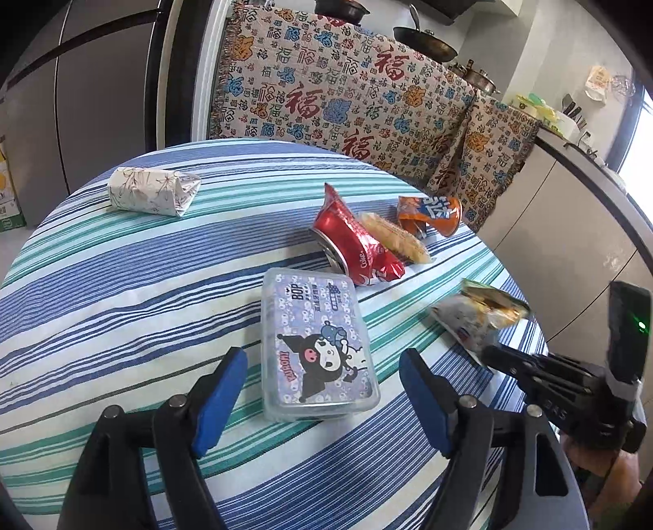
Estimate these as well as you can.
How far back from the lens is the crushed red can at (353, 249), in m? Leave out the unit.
0.177
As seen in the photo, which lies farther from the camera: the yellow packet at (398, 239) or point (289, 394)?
yellow packet at (398, 239)
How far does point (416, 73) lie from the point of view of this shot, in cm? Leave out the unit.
60.0
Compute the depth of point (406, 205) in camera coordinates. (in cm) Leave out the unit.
28.1
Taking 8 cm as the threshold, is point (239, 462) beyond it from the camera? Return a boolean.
true
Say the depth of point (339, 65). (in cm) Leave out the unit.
56.5
